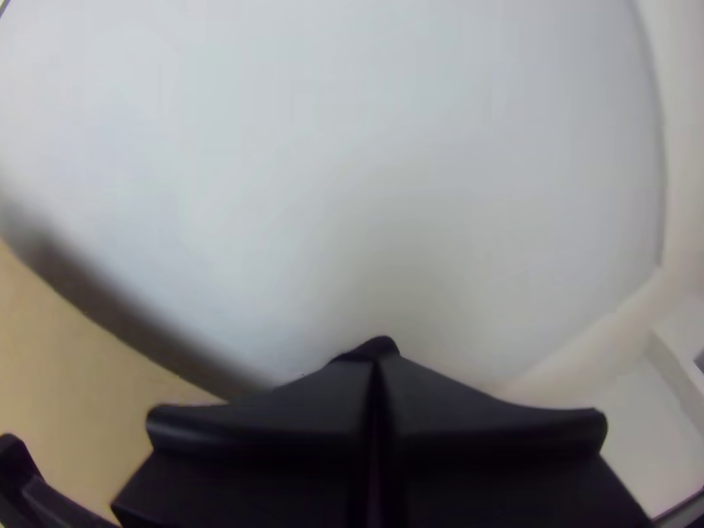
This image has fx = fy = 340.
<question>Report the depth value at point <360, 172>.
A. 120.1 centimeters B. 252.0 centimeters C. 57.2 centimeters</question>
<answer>C</answer>
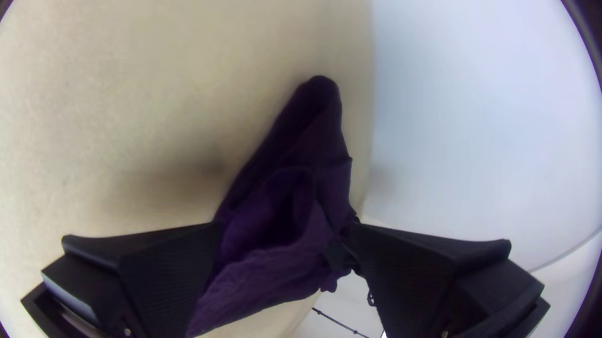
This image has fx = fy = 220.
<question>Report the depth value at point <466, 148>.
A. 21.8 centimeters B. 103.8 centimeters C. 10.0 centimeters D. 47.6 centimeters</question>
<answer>D</answer>
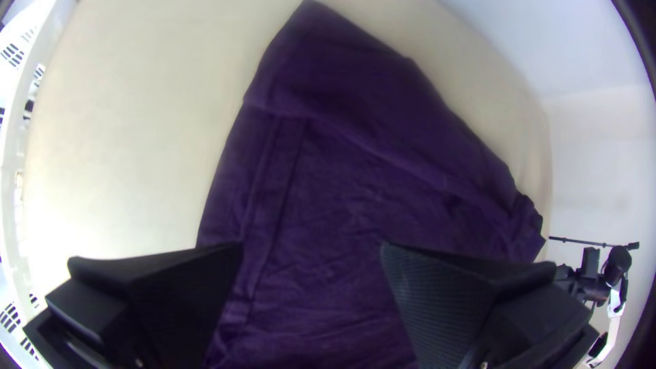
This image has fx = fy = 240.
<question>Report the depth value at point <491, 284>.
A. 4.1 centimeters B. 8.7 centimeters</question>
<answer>A</answer>
